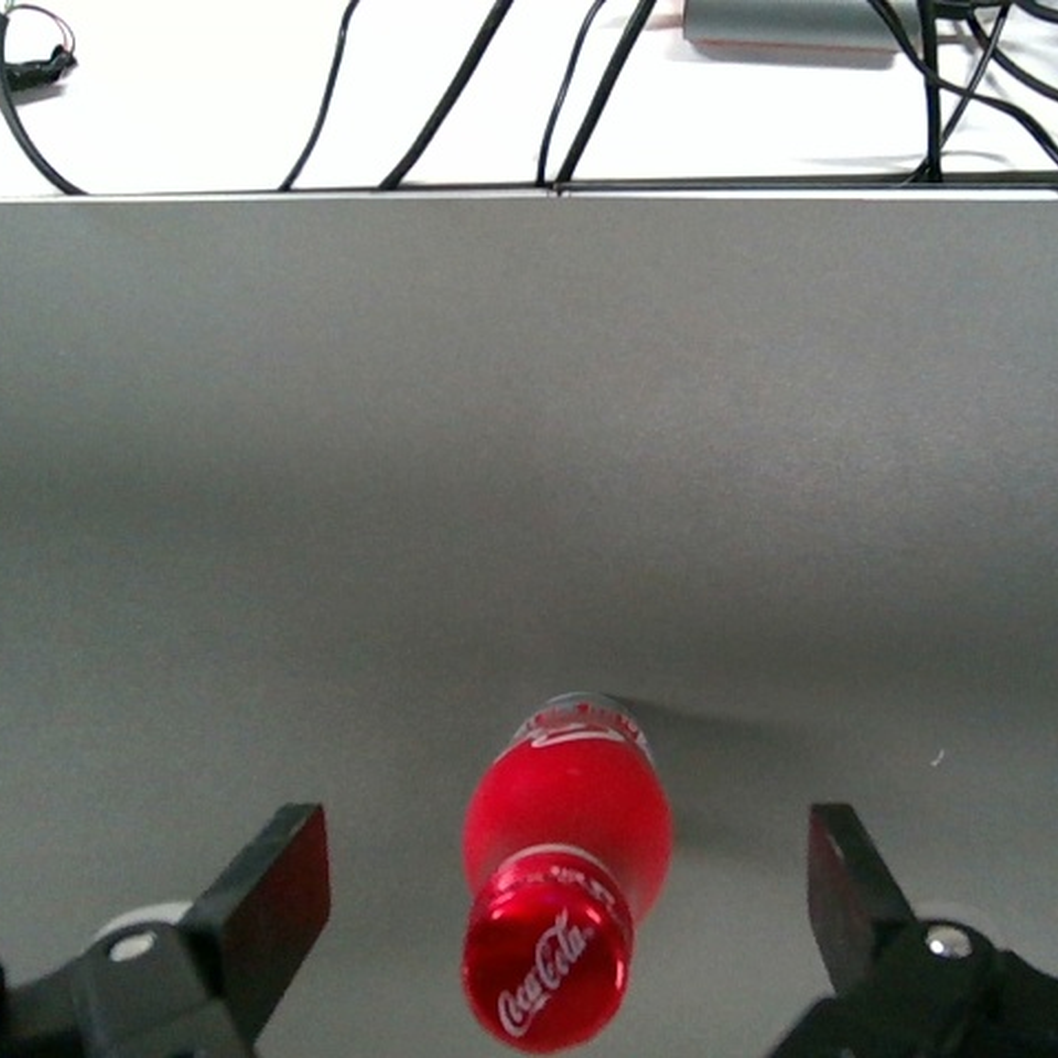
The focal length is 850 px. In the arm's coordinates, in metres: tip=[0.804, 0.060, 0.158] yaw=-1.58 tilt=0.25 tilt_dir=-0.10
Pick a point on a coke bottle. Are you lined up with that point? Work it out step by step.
Coke bottle: pixel (569, 814)
Where the gripper would land: (567, 784)
Gap right in the picture ≈ 0.001 m
Gap up in the picture ≈ -0.005 m
Picture right, in the arm's axes = (cos(yaw), sin(yaw)) = (cos(-1.58), sin(-1.58)) = (-0.009, -1.000)
Picture up, in the arm's axes = (-sin(yaw), cos(yaw)) = (1.000, -0.009)
Move = gap right · picture right + gap up · picture up = 0.001 · (-0.009, -1.000) + (-0.005) · (1.000, -0.009) = (-0.005, -0.001) m
New position = tip + move = (0.804, 0.060) + (-0.005, -0.001) = (0.799, 0.059) m
Length of the move = √((-0.005)² + (-0.001)²) = 0.005 m
Lined up (within 0.02 m)? 0.005 < 0.02, so yes
